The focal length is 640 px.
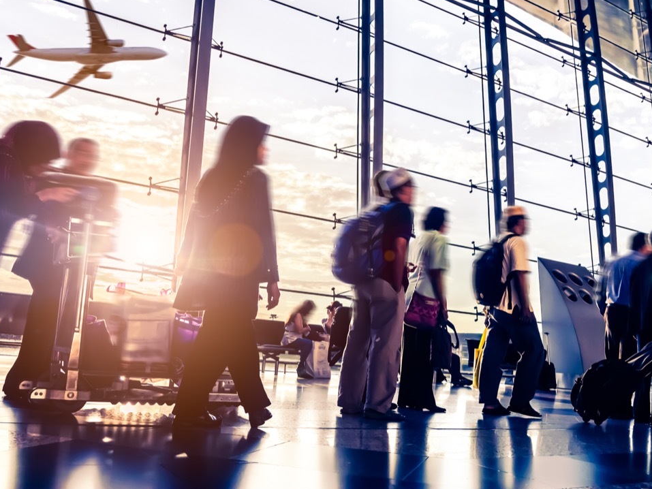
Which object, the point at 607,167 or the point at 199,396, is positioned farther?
the point at 607,167

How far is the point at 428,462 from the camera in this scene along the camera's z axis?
2178mm

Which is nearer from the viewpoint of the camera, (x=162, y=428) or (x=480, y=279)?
(x=162, y=428)

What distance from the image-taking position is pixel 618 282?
4754mm

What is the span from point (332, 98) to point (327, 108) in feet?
0.62

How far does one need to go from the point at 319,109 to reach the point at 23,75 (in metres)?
3.84

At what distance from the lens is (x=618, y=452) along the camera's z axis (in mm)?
2797

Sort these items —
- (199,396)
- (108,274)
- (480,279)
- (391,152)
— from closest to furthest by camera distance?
(199,396) < (480,279) < (108,274) < (391,152)

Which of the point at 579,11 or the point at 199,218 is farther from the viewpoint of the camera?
the point at 579,11

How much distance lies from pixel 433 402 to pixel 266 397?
1.88m

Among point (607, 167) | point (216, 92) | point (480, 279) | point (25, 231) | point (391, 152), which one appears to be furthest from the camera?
point (607, 167)

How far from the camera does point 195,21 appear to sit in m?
8.06

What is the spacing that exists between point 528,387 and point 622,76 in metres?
10.9

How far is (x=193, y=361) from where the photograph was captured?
2.56 metres

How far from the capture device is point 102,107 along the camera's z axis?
752cm

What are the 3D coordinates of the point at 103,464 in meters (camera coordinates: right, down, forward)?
(-0.61, 0.60, 1.75)

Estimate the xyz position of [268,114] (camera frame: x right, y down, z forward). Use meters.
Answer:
(-0.79, -1.78, 8.76)

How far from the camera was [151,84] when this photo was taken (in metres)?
7.71

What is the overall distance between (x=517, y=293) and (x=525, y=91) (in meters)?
8.20

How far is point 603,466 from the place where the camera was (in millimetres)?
2346

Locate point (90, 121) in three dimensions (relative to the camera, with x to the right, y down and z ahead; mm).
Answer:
(-2738, -1432, 7496)

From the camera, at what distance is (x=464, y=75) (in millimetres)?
10830

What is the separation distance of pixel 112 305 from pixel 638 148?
40.6ft
